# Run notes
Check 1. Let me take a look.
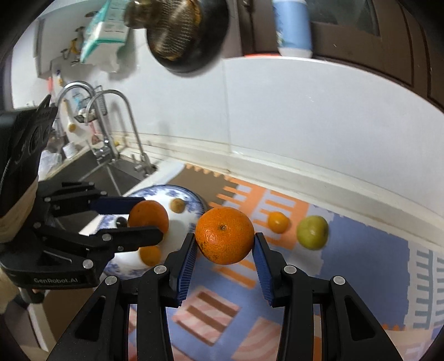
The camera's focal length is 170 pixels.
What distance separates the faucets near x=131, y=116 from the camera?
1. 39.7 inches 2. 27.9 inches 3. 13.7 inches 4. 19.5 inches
3
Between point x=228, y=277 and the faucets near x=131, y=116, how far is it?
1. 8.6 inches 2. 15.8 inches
2
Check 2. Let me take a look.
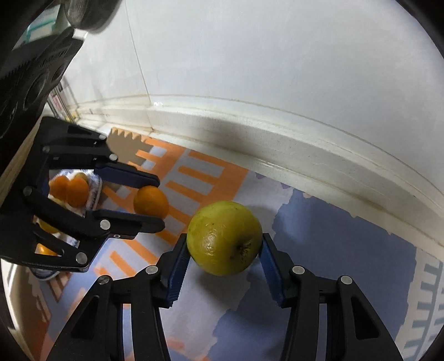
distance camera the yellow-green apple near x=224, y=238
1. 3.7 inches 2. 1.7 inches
1
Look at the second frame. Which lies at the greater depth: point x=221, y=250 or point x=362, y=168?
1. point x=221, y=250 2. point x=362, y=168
2
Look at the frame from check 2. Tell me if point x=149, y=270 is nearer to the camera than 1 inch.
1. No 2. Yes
1
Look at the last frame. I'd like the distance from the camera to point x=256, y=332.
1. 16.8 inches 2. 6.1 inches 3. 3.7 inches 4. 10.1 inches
3
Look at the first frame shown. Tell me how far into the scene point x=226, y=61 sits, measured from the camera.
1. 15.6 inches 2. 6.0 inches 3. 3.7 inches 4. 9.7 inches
4
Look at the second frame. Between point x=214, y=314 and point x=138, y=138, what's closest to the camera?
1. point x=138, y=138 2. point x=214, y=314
2
